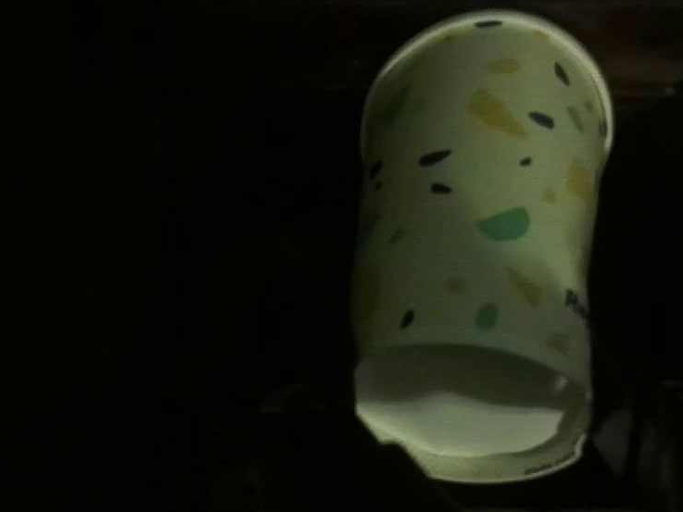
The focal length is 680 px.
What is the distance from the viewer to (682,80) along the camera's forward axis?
0.685 ft

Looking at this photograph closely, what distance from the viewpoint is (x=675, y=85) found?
0.211 meters

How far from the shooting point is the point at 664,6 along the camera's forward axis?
196 mm

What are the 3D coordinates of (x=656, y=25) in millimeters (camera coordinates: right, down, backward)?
(92, -67, -200)

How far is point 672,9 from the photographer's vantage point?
0.195 metres

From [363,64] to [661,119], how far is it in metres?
0.095

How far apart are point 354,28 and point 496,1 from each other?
4.5 centimetres

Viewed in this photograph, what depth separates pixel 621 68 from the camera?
21.2 cm

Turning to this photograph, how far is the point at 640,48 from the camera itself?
0.674ft

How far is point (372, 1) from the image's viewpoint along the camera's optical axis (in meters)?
0.216

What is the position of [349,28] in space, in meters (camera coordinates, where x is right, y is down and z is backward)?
(0.003, -0.074, -0.222)

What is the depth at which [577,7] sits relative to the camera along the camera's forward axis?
0.202 meters

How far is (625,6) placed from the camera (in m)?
0.198

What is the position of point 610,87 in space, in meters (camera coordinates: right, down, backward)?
(0.085, -0.053, -0.217)

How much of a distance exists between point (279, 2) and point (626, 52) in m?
0.109
